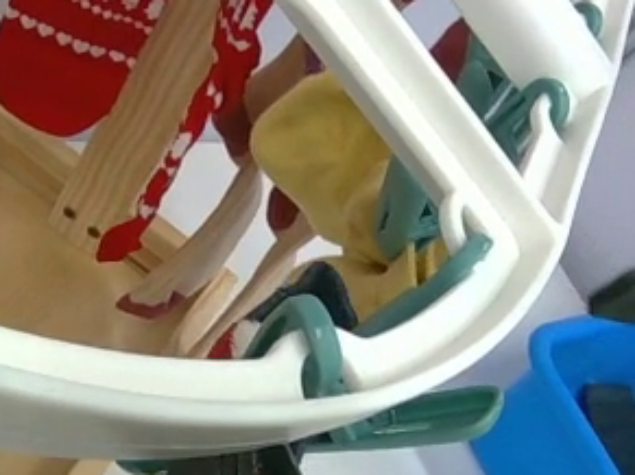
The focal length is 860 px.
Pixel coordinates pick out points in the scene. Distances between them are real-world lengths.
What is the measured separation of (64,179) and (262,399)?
54.8 cm

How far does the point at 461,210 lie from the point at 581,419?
0.522 meters

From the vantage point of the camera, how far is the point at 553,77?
0.207 m

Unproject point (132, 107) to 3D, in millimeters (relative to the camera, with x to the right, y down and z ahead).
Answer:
(-116, -80, 531)

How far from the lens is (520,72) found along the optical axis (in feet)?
0.691

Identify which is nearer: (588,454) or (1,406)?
(1,406)

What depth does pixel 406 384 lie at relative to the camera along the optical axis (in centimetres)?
11.7

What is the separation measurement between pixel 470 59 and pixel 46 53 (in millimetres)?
323

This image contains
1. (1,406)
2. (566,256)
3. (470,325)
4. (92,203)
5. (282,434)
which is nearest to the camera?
(1,406)

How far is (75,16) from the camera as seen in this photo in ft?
1.519

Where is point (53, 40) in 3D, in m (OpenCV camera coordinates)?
(-0.146, -0.109, 0.471)

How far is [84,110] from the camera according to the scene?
0.511m

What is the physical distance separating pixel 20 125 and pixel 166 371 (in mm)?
569

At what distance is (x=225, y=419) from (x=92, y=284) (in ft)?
1.765

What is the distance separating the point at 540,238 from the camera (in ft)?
0.538

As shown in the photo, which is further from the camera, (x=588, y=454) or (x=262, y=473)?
(x=588, y=454)

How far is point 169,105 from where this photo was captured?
522 mm

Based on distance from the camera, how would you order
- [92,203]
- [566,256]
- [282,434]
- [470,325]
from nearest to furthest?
[282,434] → [470,325] → [92,203] → [566,256]

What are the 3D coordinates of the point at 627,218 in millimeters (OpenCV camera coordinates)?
(332, -18, 963)

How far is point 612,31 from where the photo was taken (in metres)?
0.256

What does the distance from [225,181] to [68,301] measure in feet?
0.730

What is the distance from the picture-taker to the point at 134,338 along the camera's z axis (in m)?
0.602

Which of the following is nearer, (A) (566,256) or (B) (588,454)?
(B) (588,454)
